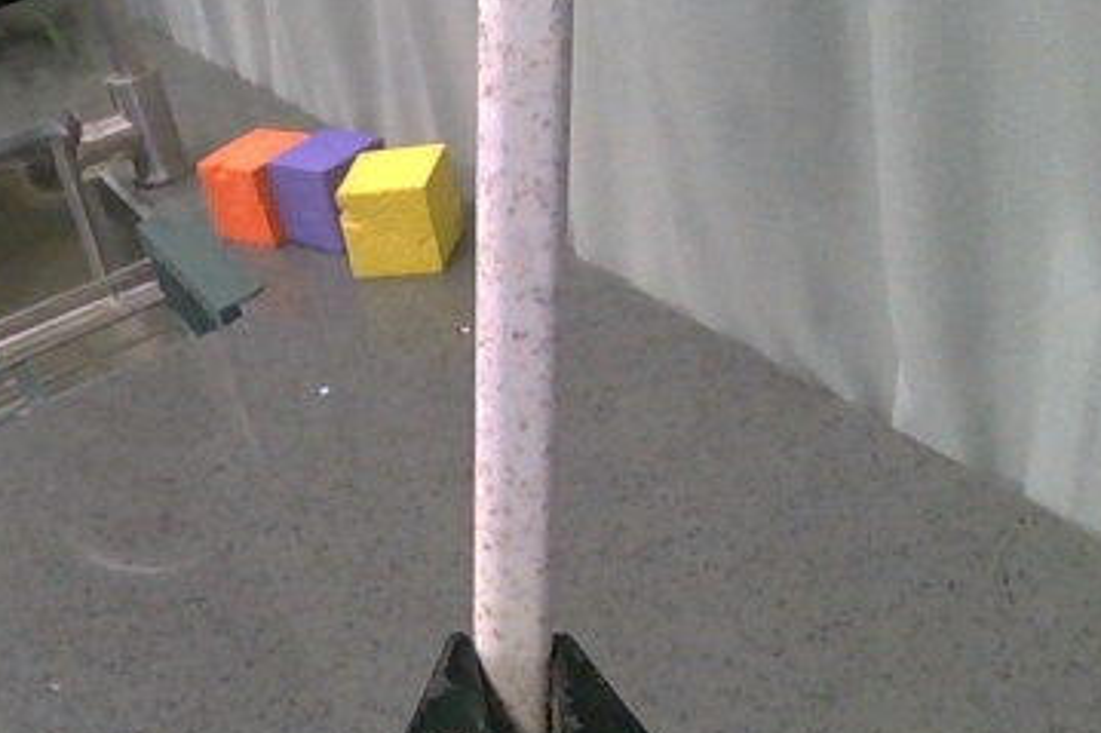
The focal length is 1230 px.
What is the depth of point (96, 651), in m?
0.53
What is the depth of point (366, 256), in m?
0.75
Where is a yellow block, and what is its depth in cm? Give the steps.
Pixel: (400, 191)
Edge pixels: (393, 148), (407, 273)
Apparent size = √((407 − 393)² + (273 − 148)²) = 126 px
Real size ≈ 8.0 cm
Depth = focal length × real size / apparent size = 1230 × 8.0 / 126 = 78.1 cm
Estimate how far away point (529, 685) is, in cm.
9.0
